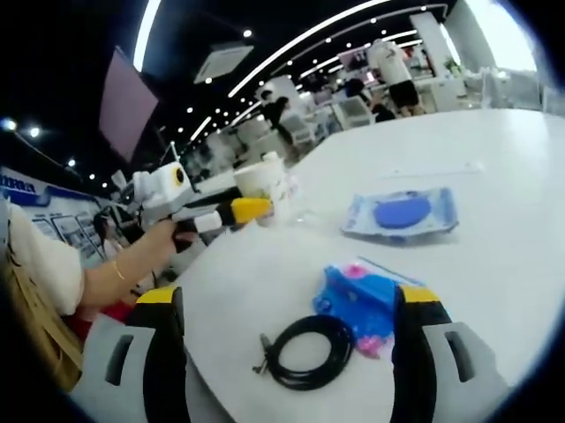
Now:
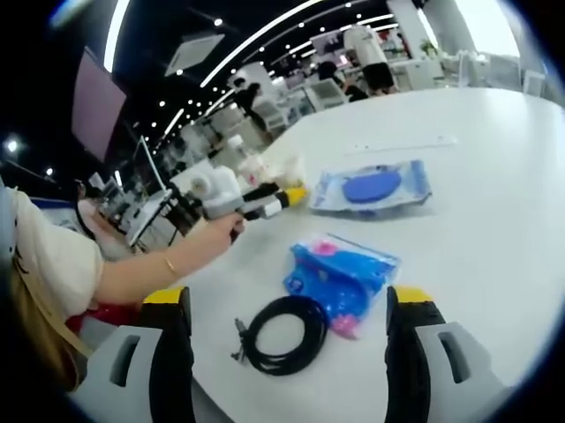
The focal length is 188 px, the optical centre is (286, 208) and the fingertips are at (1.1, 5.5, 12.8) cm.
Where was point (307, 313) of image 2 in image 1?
[334, 332]
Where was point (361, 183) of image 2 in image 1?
[392, 208]
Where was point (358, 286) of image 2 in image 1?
[386, 310]
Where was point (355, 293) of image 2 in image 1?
[382, 316]
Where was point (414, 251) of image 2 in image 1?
[442, 278]
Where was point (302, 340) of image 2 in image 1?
[327, 358]
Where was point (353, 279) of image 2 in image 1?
[382, 303]
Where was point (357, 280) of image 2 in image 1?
[385, 304]
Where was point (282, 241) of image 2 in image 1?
[313, 261]
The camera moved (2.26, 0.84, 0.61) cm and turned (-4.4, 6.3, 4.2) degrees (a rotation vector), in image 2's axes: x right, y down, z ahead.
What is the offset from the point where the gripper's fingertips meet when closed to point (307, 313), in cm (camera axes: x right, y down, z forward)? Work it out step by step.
Same point in image 1: (334, 332)
Lens distortion: too large to triangulate
Depth ≈ 19.2 cm
Right of the camera ≈ 2.5 cm
Down from the camera ≈ 12.2 cm
From the fingertips = (right, down, depth) − fingertips = (2.5, 12.2, 19.2) − (1.1, 5.5, 12.8) = (1.4, 6.7, 6.4) cm
Between the fingers? no
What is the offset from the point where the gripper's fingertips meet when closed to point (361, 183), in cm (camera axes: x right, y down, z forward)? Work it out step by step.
Same point in image 1: (392, 208)
Lens distortion: too large to triangulate
Depth ≈ 31.1 cm
Right of the camera ≈ 13.3 cm
Down from the camera ≈ -4.3 cm
From the fingertips = (right, down, depth) − fingertips = (13.3, -4.3, 31.1) − (1.1, 5.5, 12.8) = (12.2, -9.8, 18.3) cm
Between the fingers? no
